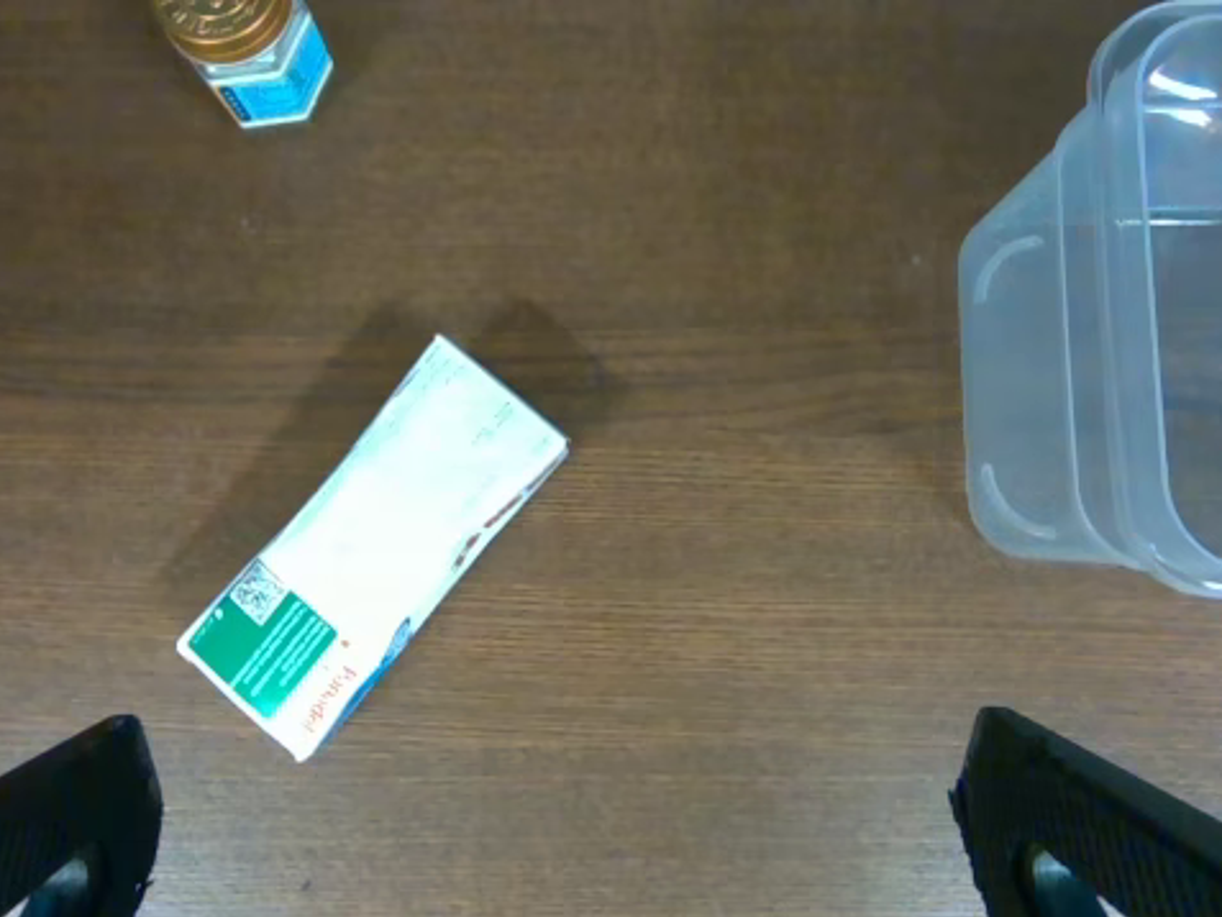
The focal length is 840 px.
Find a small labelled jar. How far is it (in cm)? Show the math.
Location: (252, 49)
Endpoints: (190, 64), (331, 64)
Size in the image = 331 - 190 = 141 px
Actual size ≈ 4.6 cm
Distance = focal length · actual size / size in the image = 840 · 4.6 / 141 = 27.4 cm
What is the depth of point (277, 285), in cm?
28.3
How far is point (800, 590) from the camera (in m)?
0.266
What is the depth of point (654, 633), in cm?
26.5
